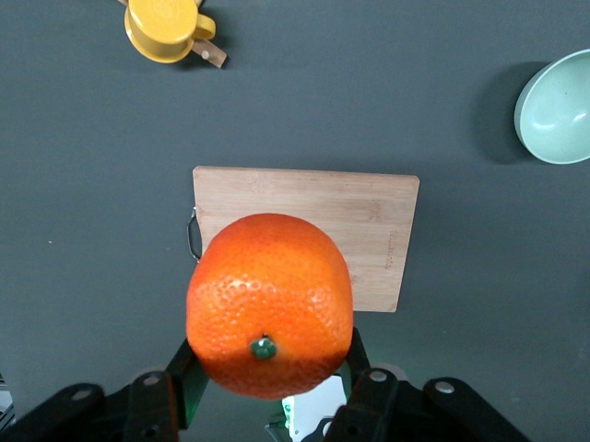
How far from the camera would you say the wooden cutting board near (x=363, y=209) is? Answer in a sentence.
Along the camera's viewing axis, the wooden cutting board near (x=363, y=209) is 53.5 cm out.
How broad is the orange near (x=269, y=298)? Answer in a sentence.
The width across the orange near (x=269, y=298) works out to 6.1 cm.
